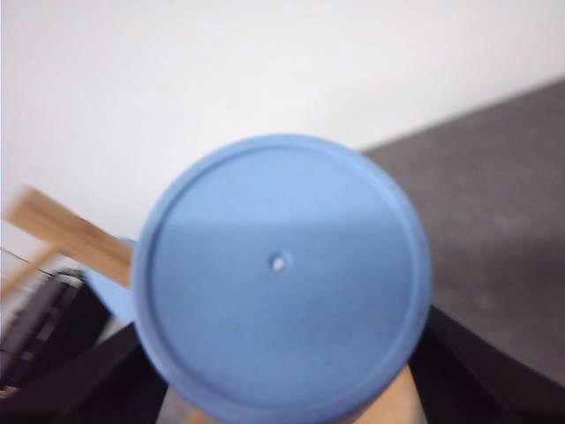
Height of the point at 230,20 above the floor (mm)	278
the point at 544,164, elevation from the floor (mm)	0
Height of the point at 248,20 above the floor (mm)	264
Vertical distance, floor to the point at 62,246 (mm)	305
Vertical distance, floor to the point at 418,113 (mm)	27
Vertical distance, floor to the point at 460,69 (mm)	64
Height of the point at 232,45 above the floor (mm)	252
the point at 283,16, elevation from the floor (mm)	241
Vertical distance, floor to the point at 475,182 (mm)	0
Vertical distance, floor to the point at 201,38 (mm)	286
